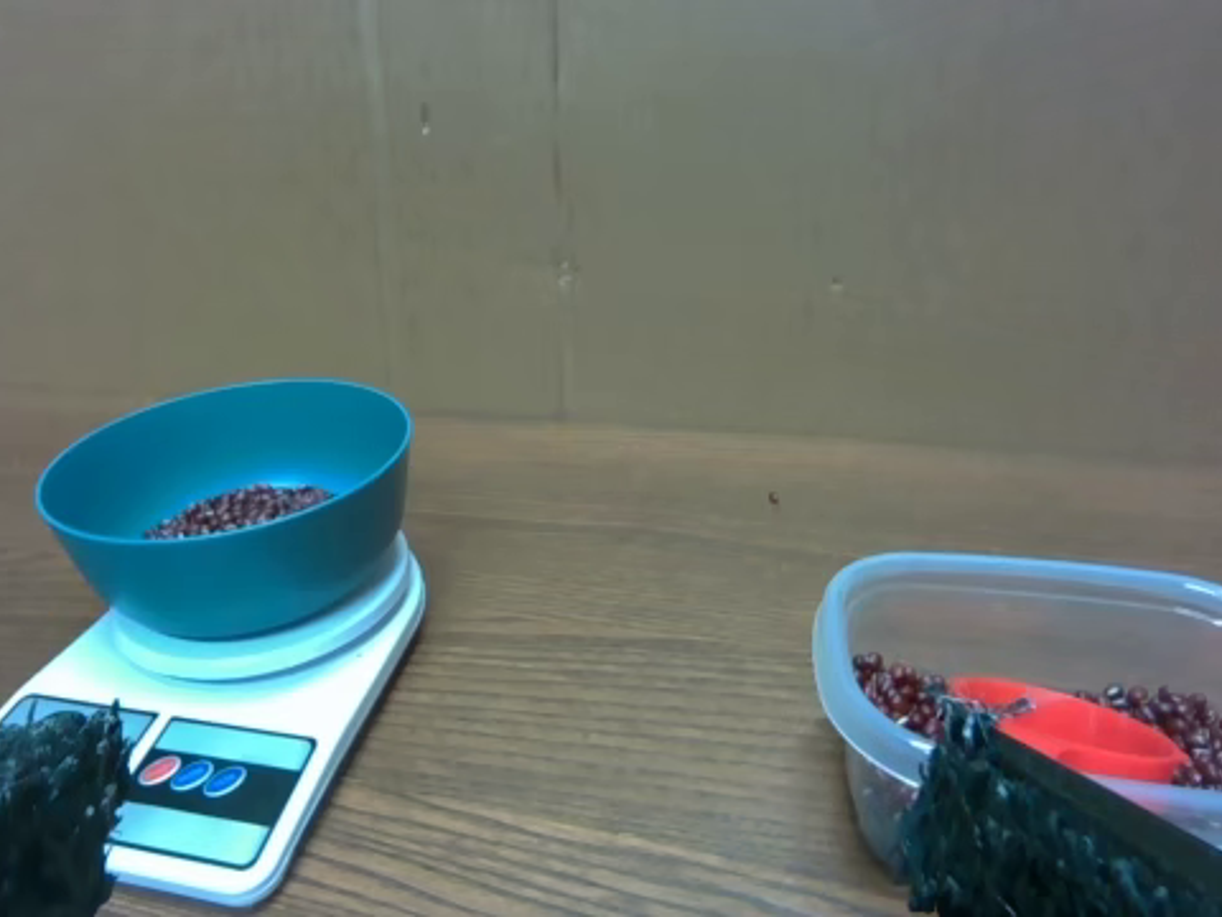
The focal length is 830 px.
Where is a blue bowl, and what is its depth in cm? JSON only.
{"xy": [286, 431], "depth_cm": 45.9}
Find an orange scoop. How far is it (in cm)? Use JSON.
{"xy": [1088, 737], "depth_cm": 25.4}
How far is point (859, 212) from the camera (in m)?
0.536
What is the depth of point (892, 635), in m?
0.327
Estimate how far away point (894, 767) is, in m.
0.243
